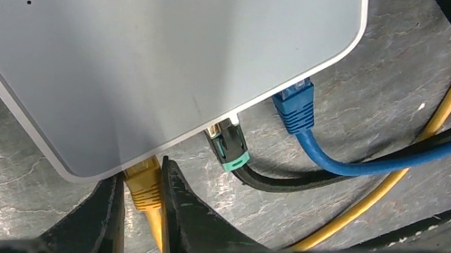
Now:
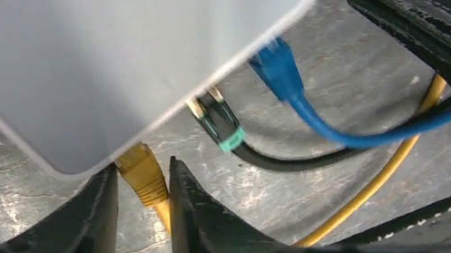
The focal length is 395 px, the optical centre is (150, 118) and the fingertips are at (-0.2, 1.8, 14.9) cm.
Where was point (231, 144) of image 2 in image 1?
[234, 165]
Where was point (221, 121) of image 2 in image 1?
[232, 143]
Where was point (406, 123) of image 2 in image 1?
[402, 150]
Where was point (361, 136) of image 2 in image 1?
[357, 164]
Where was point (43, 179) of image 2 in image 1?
[42, 193]
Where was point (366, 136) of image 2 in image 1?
[361, 163]
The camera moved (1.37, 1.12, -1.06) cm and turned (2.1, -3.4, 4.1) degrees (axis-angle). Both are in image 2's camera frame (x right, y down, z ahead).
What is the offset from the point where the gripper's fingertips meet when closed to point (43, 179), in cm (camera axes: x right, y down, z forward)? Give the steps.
Match in image 1: (42, 193)
Lens distortion: small
Without the rotation = (42, 193) rotated by (-2.1, 3.4, -4.1) degrees = (72, 214)
Disparity in y = 214 − 179 = 35 px
Pixels from centre = 214 − 118 = 96 px
Depth = (focal length × move down − pixels from centre × move ahead) / disparity = (395 × 1.12 − 96 × (-1.06)) / 35 = (442.4 − (-101.76)) / 35 = 544.16 / 35 = 15.5 cm
Right of the camera = (x − centre x) × depth / focal length = (43 − 150) × 15.5 / 395 = -4.2 cm
Down from the camera = (y − centre y) × depth / focal length = (179 − 118) × 15.5 / 395 = 2.4 cm
From the fingertips = (right, down, depth) − fingertips = (-4.2, 2.4, 15.5) − (-0.2, 1.8, 14.9) = (-4.0, 0.6, 0.6) cm
Between the fingers? maybe
